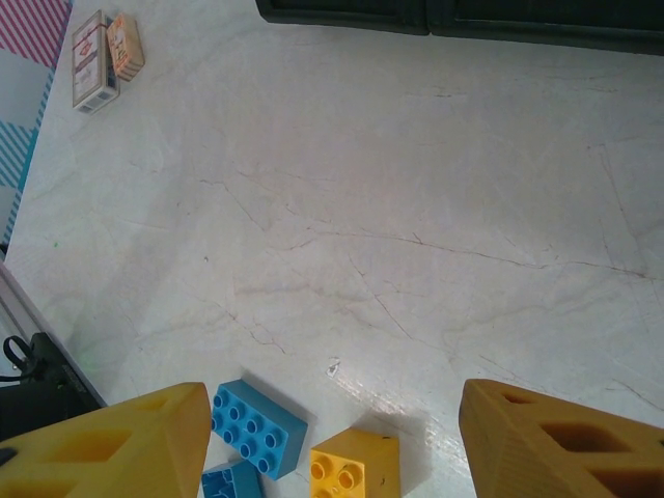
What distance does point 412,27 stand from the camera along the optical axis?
7.82 inches

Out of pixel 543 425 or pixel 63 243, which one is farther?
pixel 63 243

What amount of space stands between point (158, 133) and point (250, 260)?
0.169m

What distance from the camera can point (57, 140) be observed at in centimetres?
48.6

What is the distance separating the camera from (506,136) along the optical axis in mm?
200

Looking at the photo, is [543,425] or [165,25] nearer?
[543,425]

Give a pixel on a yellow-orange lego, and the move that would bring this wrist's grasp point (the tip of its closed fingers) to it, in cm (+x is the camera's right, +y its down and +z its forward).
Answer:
(353, 467), offset (1.1, 6.6, 9.6)

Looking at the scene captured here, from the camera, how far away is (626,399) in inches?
6.49

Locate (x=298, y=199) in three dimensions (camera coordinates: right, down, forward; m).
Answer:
(-0.019, -0.033, 0.270)

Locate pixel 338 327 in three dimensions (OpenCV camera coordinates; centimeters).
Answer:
(0.7, 4.6, 24.4)

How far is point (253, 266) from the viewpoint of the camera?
28.8cm

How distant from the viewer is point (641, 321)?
16.4 centimetres

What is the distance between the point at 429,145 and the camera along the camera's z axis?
0.728 feet

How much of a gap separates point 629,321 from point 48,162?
0.588 meters

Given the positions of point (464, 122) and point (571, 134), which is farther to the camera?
point (464, 122)

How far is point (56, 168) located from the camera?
0.481 m

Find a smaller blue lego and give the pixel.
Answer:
(230, 485)

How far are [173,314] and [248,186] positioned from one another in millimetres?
126

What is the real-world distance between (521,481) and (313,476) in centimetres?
15.3
